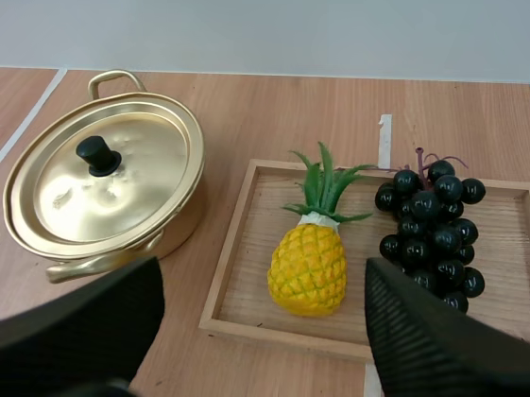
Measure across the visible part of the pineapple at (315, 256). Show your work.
Actual span: about 11.3 cm
Edge pixels: (303, 315), (334, 171)
Apparent span = sqrt((334 - 303)^2 + (315 - 171)^2) = 147 px
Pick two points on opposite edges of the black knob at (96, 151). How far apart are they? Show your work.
Actual span: about 3.2 cm
Edge pixels: (87, 138), (110, 172)
Apparent span = sqrt((110 - 87)^2 + (172 - 138)^2) = 41 px
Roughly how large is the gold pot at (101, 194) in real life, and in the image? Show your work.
Actual span: about 16.1 cm
Edge pixels: (46, 257), (186, 109)
Apparent span = sqrt((186 - 46)^2 + (257 - 109)^2) = 204 px
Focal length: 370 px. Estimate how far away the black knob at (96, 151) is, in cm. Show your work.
Distance = focal length * actual span / apparent span = 370 * 3.2 / 41 = 28.9 cm
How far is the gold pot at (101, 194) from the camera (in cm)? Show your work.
Distance = focal length * actual span / apparent span = 370 * 16.1 / 204 = 29.2 cm
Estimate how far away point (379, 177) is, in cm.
33.4
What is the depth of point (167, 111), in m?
0.34
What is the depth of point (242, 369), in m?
0.28
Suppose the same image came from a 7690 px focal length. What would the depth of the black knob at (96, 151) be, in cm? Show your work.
Distance = focal length * actual span / apparent span = 7690 * 3.2 / 41 = 600.2 cm
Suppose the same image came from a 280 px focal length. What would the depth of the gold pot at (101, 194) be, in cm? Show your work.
Distance = focal length * actual span / apparent span = 280 * 16.1 / 204 = 22.1 cm
